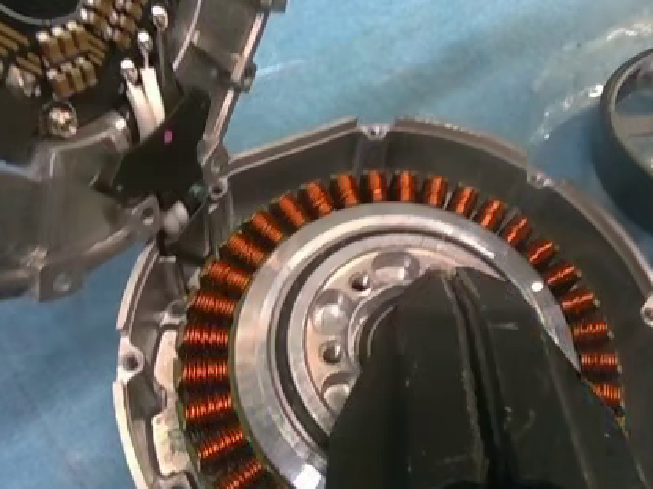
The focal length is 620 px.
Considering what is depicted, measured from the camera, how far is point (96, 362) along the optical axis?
0.412ft

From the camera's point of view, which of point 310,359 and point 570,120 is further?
point 570,120

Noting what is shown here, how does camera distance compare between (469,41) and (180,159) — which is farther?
(469,41)

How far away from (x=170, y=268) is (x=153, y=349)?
0.56 inches

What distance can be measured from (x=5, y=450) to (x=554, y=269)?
0.351 feet

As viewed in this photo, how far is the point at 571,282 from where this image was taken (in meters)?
0.117

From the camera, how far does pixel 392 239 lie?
4.51 inches

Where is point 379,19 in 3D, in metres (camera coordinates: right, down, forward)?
(0.017, -0.071, 0.193)

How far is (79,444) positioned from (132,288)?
38 mm

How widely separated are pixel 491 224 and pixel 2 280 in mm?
85

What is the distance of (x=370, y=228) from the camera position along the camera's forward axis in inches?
4.54

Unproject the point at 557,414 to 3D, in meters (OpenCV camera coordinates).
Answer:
(0.023, 0.017, 0.061)

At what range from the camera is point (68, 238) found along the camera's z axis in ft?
0.288

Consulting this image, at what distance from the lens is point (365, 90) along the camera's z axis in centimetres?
17.5

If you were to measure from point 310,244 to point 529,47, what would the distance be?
0.124m

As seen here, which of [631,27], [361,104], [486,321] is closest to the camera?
[486,321]

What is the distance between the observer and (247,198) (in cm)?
11.9

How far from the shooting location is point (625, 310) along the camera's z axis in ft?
0.365

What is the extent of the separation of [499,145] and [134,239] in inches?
2.84

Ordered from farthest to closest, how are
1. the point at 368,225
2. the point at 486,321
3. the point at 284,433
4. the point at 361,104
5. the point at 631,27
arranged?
the point at 631,27 → the point at 361,104 → the point at 368,225 → the point at 284,433 → the point at 486,321

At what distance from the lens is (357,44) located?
18.5 cm

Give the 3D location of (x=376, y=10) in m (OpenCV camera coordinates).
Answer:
(0.016, -0.075, 0.195)

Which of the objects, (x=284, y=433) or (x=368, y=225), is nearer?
(x=284, y=433)
